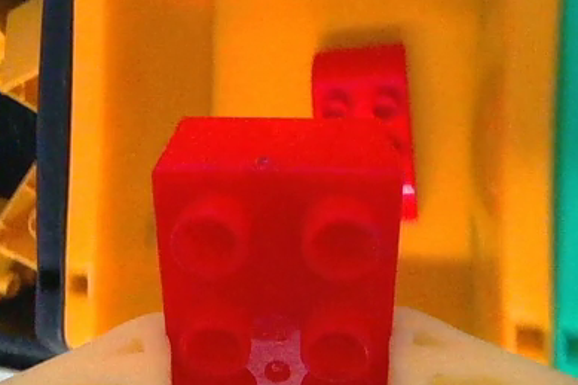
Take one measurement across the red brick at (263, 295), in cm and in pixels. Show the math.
True size ≈ 3.0 cm
Edge pixels: (162, 295), (394, 295)
Apparent size = 394 - 162 = 232 px
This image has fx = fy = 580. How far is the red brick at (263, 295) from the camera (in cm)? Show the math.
Distance = focal length × true size / apparent size = 580 × 3.0 / 232 = 7.5 cm
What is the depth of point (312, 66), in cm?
20.2
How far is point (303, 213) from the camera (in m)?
0.071
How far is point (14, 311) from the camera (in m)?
0.220
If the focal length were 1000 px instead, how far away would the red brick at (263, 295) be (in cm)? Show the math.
Distance = focal length × true size / apparent size = 1000 × 3.0 / 232 = 12.9 cm
